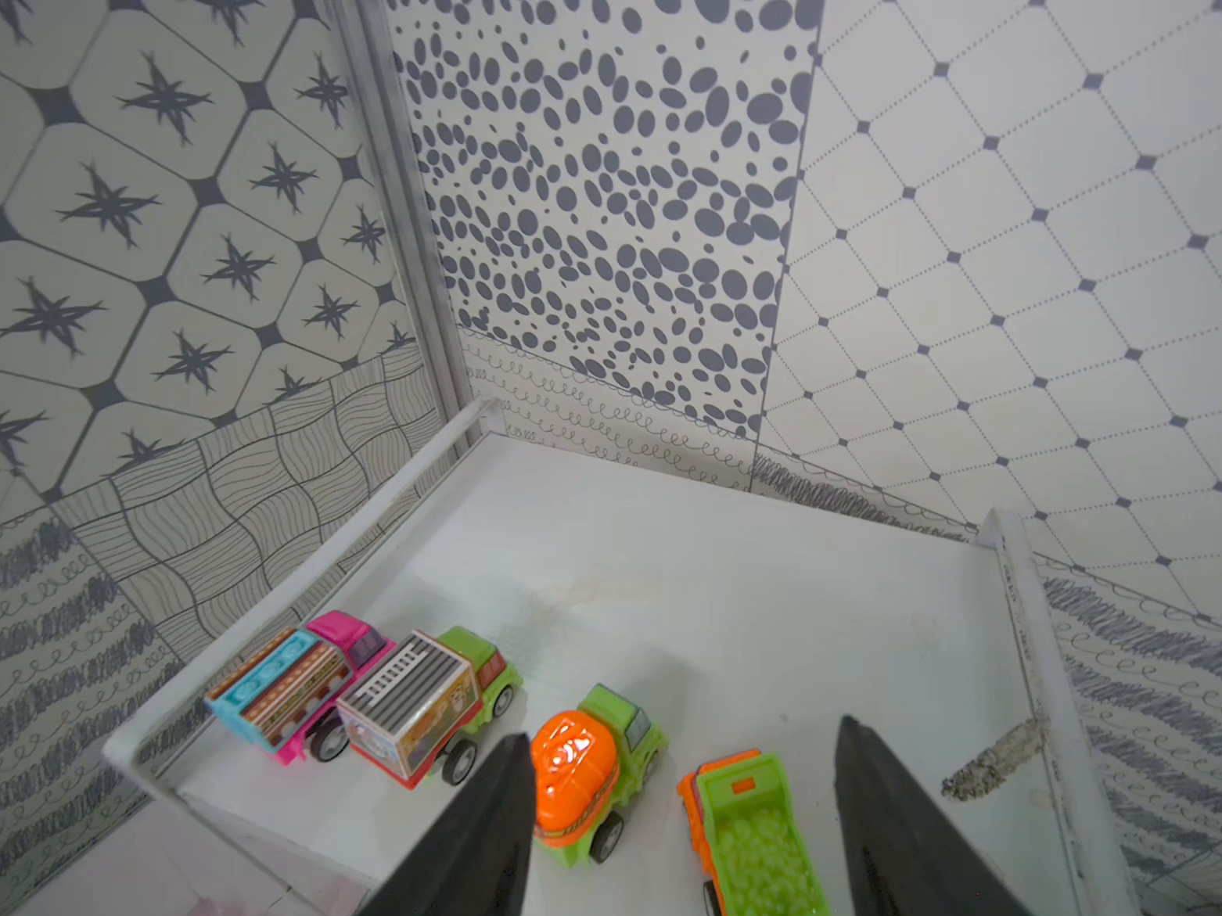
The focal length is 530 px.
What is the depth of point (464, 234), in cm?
52.3
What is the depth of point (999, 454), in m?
0.350
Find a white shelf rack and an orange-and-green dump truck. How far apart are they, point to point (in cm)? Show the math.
White shelf rack: pixel (709, 585), depth ~ 24.1 cm
Orange-and-green dump truck: pixel (749, 836), depth ~ 14.5 cm
Offset across the image ~ 4.3 cm
Depth offset = 24.1 - 14.5 = 9.6 cm
Total distance = sqrt(offset across the image**2 + depth offset**2) = sqrt(4.3**2 + 9.6**2) = 10.5 cm
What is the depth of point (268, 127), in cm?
42.4
